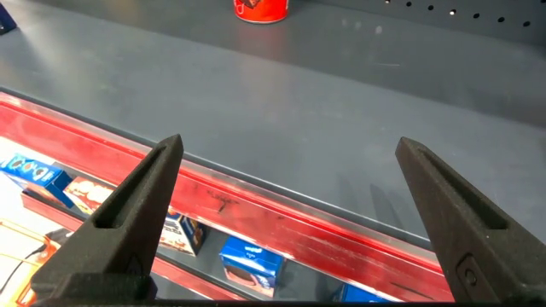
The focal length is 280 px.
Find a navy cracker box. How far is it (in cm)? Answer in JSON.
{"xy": [252, 264], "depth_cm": 40.6}
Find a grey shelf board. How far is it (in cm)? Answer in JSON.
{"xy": [293, 97], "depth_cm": 22.7}
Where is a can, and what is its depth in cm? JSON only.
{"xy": [264, 16], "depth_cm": 32.1}
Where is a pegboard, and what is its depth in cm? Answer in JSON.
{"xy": [505, 20], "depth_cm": 31.8}
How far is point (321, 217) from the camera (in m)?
0.161
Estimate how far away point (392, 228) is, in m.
0.160
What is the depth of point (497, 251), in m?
0.068
